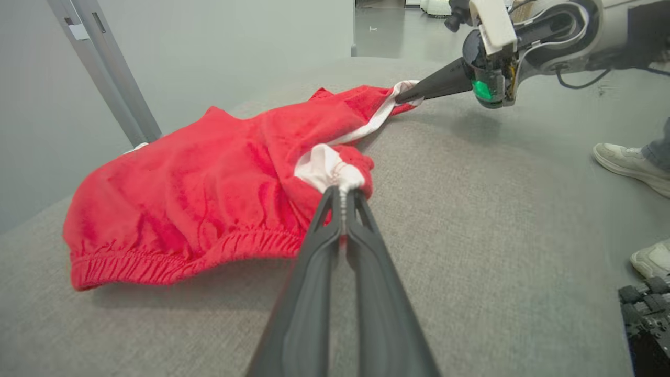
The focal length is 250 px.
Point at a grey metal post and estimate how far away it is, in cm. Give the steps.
Position in the image: (104, 73)
Opposite edges: (90, 76), (123, 57)
Apparent span = √((123 − 90)² + (76 − 57)²) = 38 px
Real span ≈ 6.9 cm
Depth = focal length × real span / apparent span = 250 × 6.9 / 38 = 45.4 cm
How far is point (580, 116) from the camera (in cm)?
37.5
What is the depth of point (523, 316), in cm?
14.7
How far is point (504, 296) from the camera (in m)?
0.156
